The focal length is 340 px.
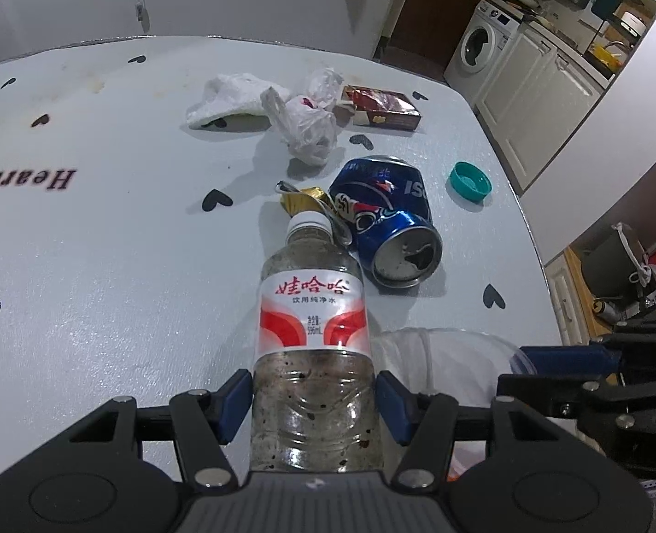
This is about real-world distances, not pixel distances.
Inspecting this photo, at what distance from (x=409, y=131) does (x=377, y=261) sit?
241 mm

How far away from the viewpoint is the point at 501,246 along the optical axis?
0.331 m

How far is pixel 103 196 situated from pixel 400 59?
2863 mm

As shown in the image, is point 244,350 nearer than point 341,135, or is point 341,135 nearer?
point 244,350

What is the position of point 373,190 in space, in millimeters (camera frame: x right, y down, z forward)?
(36, -59, 265)

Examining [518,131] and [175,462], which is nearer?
[175,462]

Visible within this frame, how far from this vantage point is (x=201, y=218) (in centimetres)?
26.0

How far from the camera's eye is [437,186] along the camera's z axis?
0.353 meters

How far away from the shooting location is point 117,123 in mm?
301

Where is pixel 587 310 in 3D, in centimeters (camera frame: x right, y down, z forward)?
(105.7, 15.1, 110.1)

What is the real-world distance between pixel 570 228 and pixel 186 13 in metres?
1.596

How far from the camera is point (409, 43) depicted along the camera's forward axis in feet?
8.165

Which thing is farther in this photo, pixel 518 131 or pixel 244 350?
pixel 518 131

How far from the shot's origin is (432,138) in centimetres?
40.7

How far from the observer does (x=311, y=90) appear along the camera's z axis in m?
0.320

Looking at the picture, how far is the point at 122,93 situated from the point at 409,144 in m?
0.358

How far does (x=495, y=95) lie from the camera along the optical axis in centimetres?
185.0

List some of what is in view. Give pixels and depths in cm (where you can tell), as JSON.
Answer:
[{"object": "dirty clear water bottle", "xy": [313, 312]}, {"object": "teal cap", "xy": [470, 182], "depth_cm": 36.8}, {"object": "crushed blue Pepsi can", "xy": [388, 219], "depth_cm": 23.3}, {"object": "red cigarette pack", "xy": [382, 108], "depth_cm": 37.1}, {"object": "gold wrapper", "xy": [304, 199]}, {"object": "pale blue table", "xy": [108, 260], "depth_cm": 22.1}]
